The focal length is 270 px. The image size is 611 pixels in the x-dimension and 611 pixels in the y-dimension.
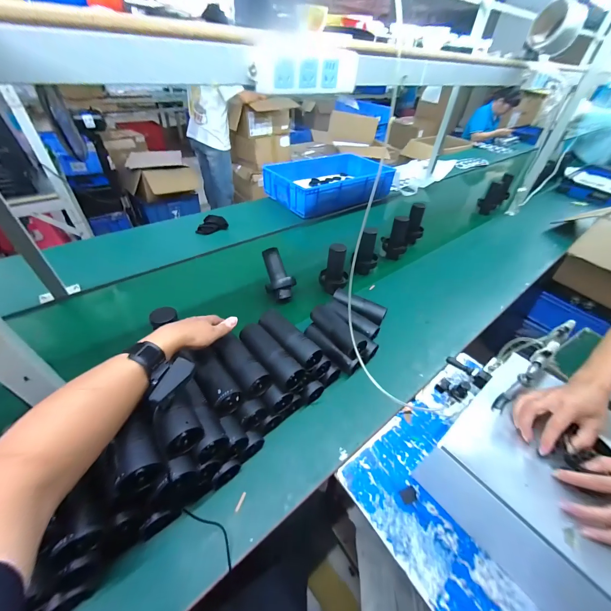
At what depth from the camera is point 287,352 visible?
55.8cm

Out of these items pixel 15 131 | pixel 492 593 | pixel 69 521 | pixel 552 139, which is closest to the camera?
pixel 69 521

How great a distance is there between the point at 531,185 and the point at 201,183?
243.1 centimetres

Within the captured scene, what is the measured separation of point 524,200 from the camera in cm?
140.8

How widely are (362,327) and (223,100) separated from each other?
2.218 meters

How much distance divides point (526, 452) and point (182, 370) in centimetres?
55.5

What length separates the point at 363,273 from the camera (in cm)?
104.3

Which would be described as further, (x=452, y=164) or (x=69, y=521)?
(x=452, y=164)

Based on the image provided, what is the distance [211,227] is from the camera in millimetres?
1179

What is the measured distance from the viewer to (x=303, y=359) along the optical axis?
0.554 metres

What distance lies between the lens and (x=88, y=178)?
1.976m

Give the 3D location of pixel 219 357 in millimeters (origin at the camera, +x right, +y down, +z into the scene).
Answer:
(-166, 100, 529)

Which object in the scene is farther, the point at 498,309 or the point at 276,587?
the point at 498,309

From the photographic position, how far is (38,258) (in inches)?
29.96

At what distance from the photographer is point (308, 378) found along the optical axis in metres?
0.594

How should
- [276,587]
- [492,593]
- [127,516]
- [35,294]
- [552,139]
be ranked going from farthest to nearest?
[552,139]
[35,294]
[276,587]
[492,593]
[127,516]

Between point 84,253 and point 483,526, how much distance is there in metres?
1.370

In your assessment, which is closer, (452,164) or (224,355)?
(224,355)

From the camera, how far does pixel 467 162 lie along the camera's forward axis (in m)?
2.205

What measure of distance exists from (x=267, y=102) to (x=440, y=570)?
2.720 metres

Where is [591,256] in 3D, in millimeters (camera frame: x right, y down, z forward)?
(1235, -210, 1186)

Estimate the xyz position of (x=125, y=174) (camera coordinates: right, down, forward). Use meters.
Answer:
(-1.448, -1.058, 2.214)

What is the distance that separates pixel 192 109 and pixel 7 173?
1350 millimetres
